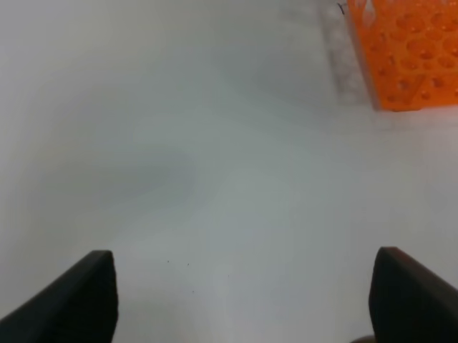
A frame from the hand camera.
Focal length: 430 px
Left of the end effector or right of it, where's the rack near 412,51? That's right.
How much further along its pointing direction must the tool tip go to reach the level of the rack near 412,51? 326 millimetres along the approach axis.
